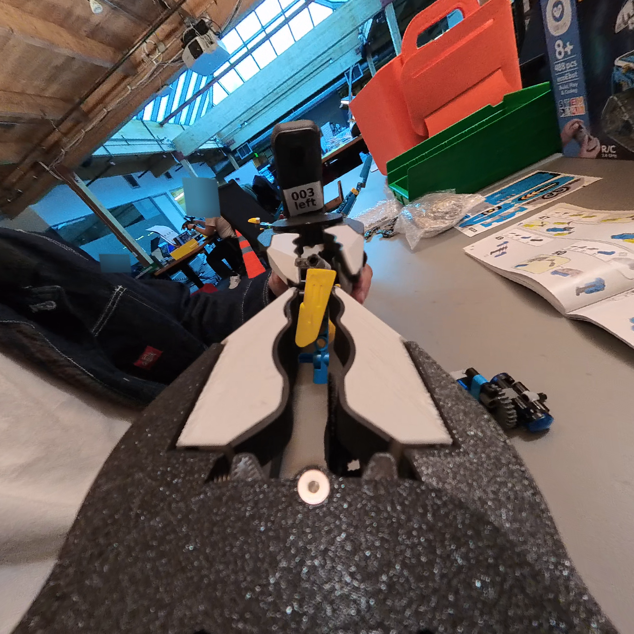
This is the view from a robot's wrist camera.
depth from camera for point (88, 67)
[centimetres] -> ~366.9 centimetres.
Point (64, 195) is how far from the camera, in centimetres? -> ~495.7 centimetres.
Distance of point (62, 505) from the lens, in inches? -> ~9.9 inches.
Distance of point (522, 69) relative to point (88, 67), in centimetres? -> ~547.4 centimetres.
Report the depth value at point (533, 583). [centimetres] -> ~4.0 centimetres.
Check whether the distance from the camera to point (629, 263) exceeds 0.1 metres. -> Yes.
